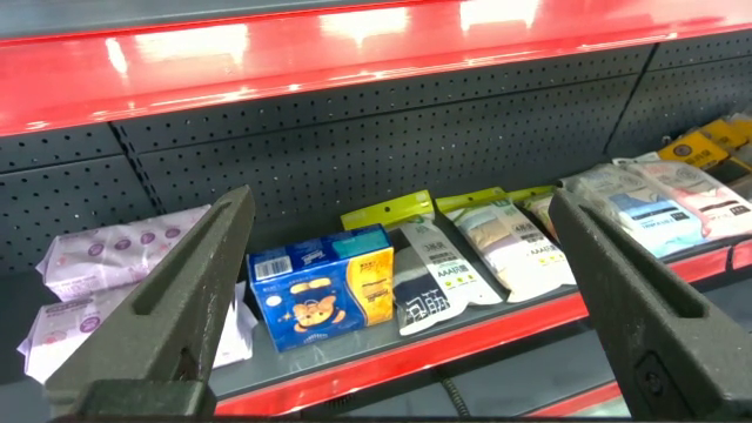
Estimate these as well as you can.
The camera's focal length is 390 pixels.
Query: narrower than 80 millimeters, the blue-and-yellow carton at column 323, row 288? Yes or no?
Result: No.
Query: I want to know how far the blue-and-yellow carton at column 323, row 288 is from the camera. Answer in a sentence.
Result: As far as I can tell, the blue-and-yellow carton at column 323, row 288 is 441 millimeters from the camera.
